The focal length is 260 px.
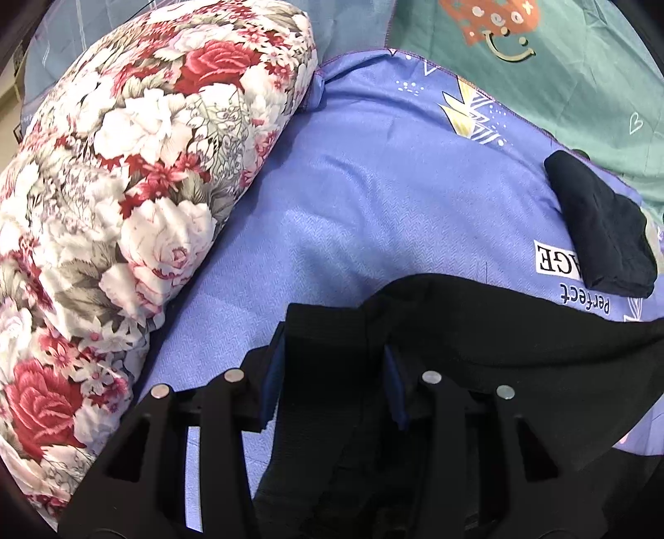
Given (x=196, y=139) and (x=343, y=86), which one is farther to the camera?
(x=343, y=86)

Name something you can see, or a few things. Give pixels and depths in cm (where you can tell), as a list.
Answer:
- big floral quilt roll (125, 207): 11.0 cm
- folded dark garment (602, 232)
- black pants (498, 352): 11.7 cm
- purple-blue sheet (353, 199): 21.5 cm

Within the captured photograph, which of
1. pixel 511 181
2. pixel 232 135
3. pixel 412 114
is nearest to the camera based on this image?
pixel 232 135

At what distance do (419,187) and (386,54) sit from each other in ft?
0.624

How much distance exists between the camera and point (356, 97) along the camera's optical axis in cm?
27.1

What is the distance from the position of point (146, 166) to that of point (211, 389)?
136mm

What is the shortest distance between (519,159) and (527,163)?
14mm

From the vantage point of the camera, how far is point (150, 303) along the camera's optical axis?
0.420 ft

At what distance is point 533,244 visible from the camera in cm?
18.7

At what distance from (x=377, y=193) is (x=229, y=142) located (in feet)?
0.426

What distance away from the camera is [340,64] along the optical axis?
0.250 meters

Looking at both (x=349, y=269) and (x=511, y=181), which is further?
(x=511, y=181)

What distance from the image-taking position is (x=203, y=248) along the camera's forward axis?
0.578 feet

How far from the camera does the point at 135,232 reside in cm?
11.5

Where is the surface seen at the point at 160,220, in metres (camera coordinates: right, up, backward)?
(-0.104, 0.027, -0.129)

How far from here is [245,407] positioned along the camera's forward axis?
0.216 ft

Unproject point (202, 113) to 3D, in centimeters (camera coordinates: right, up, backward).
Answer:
(-9.0, 10.5, -13.8)

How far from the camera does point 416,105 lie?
253 millimetres
